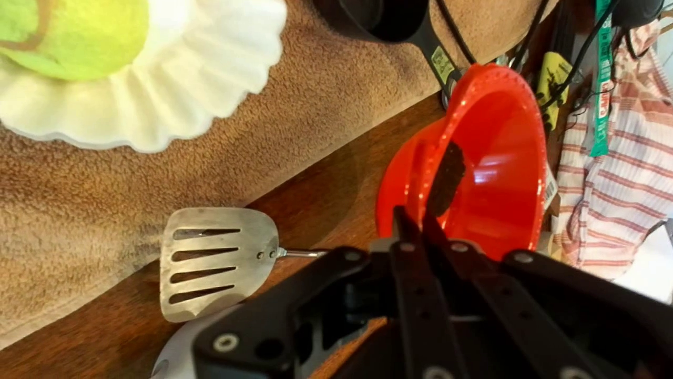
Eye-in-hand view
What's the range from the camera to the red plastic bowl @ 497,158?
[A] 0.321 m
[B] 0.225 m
[B]
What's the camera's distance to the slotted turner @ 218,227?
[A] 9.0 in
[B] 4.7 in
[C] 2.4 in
[A]
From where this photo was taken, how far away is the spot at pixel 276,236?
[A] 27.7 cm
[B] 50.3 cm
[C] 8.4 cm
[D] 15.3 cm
[A]
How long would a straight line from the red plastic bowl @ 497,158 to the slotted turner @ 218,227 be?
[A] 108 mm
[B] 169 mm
[B]
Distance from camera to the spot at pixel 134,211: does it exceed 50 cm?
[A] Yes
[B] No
[B]
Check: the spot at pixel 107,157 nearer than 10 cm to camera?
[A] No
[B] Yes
[A]
